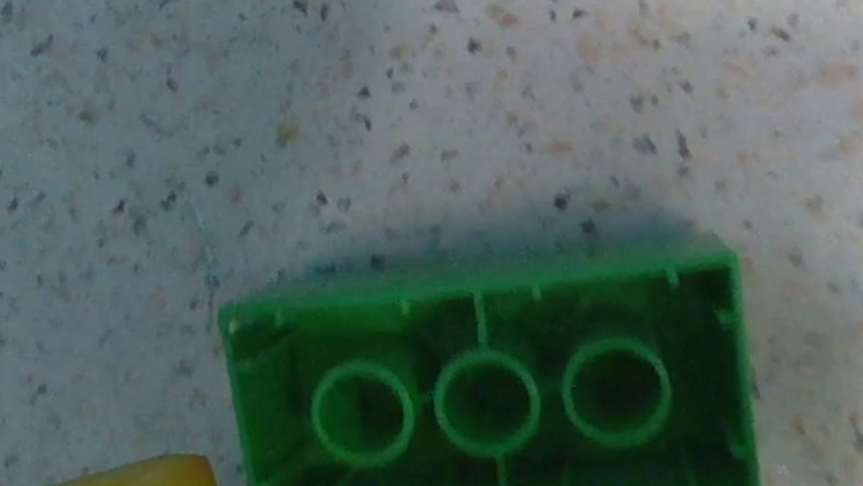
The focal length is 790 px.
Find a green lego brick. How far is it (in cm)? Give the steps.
Pixel: (561, 386)
Edge pixels: (238, 421), (748, 370)
Size in pixels = sqrt((748 - 238)^2 + (421 - 370)^2) = 513 px
True size ≈ 6.3 cm
Distance = focal length * true size / size in pixels = 790 * 6.3 / 513 = 9.7 cm
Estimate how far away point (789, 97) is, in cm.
10.9
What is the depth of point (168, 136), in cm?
11.9
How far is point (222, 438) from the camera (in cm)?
12.4
